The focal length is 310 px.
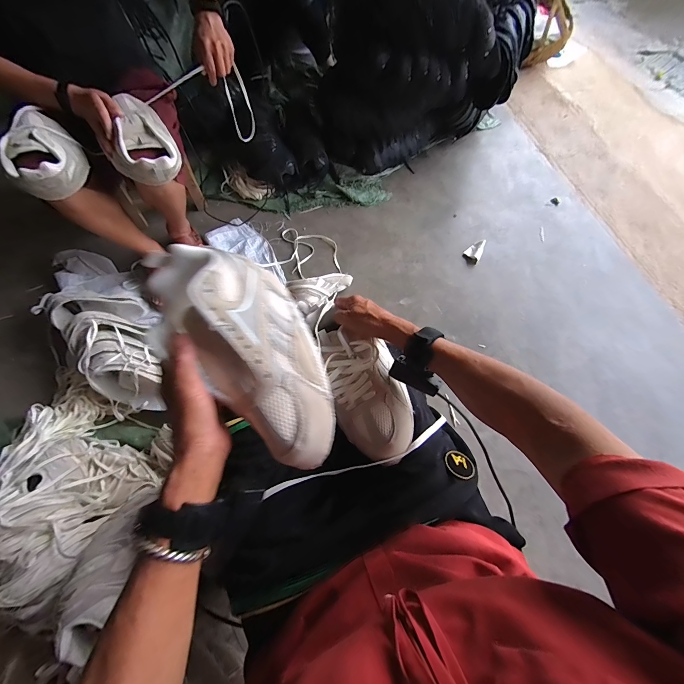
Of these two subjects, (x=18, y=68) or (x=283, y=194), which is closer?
(x=18, y=68)

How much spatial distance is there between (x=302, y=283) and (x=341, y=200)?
625 mm

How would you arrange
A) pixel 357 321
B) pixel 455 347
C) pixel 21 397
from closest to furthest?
1. pixel 455 347
2. pixel 357 321
3. pixel 21 397

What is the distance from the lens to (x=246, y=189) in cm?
142.9

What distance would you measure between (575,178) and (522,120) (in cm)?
46.8

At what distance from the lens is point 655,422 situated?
3.448ft

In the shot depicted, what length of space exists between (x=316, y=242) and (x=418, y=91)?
73.1cm

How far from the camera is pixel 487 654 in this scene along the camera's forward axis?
0.679 feet

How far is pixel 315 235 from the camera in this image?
134.1 centimetres

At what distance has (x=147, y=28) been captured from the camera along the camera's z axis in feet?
4.962

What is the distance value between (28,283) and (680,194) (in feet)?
10.291

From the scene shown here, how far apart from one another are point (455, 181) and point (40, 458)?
1.844 meters

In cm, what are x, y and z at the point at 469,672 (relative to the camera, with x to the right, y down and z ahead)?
(8.3, 21.4, 20.2)

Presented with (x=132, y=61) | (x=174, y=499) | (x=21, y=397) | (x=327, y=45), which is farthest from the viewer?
(x=327, y=45)

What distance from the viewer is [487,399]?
1.146 feet

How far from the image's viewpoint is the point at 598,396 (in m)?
1.129

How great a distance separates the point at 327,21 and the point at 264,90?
1.425 ft

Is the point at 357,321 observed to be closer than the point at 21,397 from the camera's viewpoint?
Yes

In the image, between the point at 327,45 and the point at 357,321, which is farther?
the point at 327,45

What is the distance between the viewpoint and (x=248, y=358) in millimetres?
281

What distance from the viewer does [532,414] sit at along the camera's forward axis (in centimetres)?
31.2

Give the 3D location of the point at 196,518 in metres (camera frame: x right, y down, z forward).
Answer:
(-0.117, 0.142, 0.252)

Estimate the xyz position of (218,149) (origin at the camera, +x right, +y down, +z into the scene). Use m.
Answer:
(-0.583, -0.908, 1.471)
